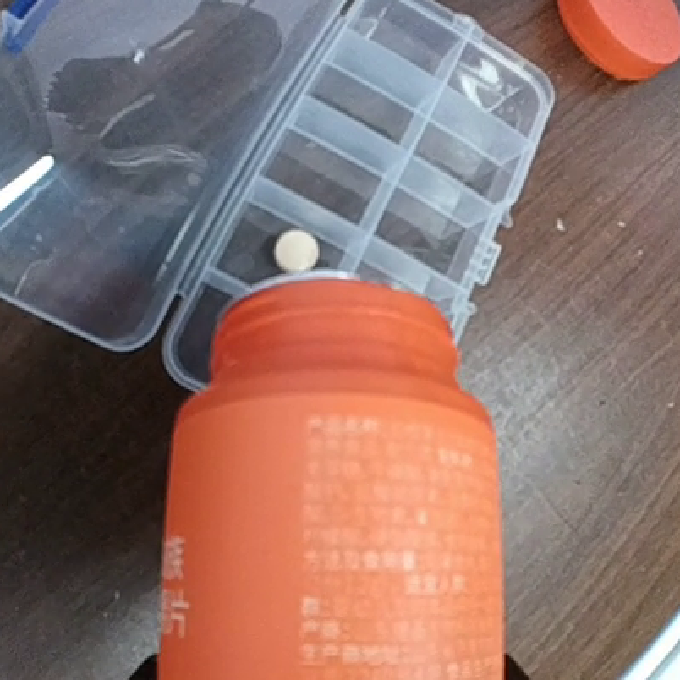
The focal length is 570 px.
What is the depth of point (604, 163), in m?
0.171
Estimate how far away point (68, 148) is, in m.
0.134
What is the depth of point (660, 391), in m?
0.179
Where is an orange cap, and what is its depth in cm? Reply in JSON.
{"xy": [619, 16], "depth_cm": 15.3}
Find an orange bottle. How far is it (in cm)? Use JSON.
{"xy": [334, 641], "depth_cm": 6.0}
